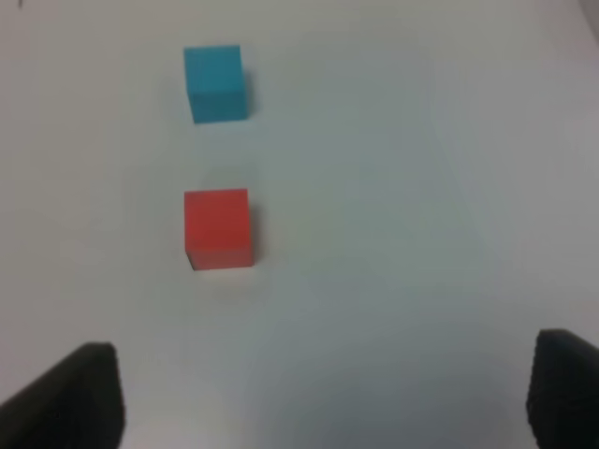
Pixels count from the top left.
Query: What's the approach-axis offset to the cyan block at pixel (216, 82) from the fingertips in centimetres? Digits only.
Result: 29.2
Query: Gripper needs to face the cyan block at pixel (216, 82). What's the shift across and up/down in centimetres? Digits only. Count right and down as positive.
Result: -5.8, -1.9
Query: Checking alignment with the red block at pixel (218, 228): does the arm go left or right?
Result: left
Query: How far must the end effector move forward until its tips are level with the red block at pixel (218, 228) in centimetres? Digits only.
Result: 21.0
